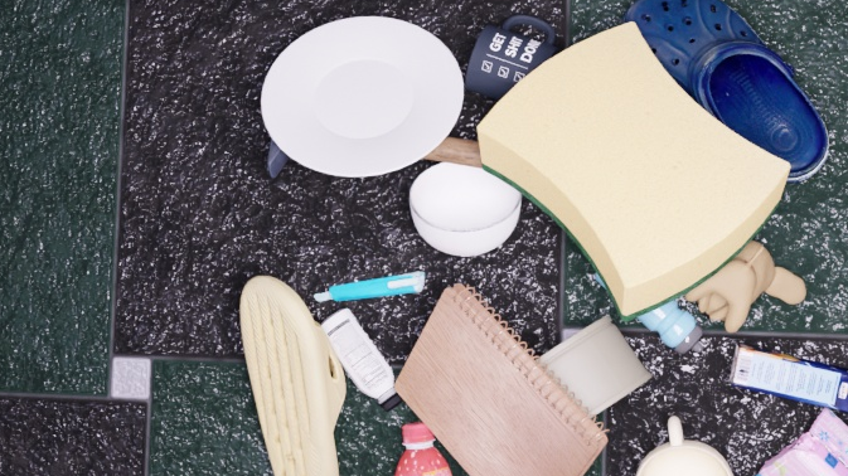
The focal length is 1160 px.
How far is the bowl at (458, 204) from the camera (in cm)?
118.7
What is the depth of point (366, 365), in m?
1.196
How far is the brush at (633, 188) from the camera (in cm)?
109.8
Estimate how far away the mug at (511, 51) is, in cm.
120.4
